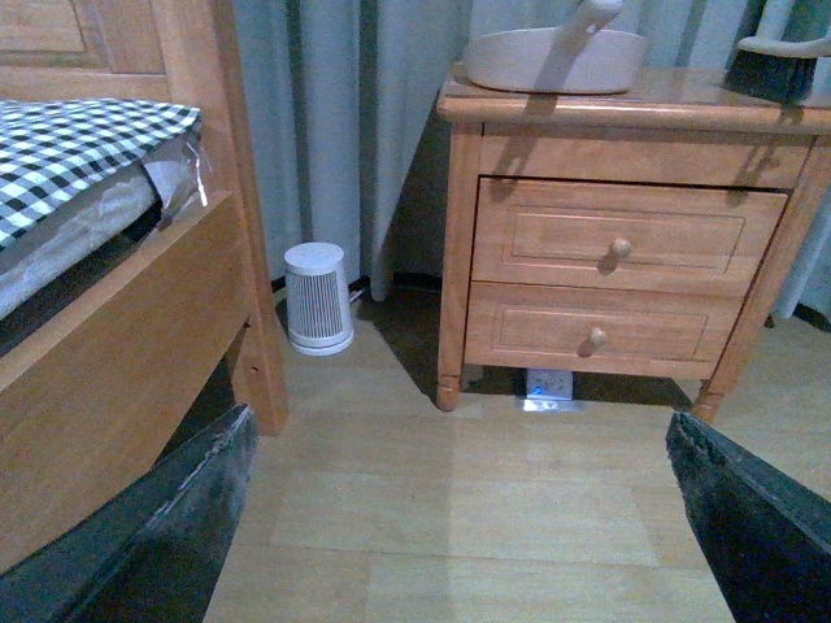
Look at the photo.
1. Measure the sideways offset of the black-and-white checked cover at x=78, y=144 from the jaws. Use mm. Format: JSON Count left as positive.
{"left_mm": 277}
2. Report the distance the black-and-white checked cover at x=78, y=144 lies ahead of the fingertips along the gripper's heading. Use mm. Format: JSON
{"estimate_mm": 348}
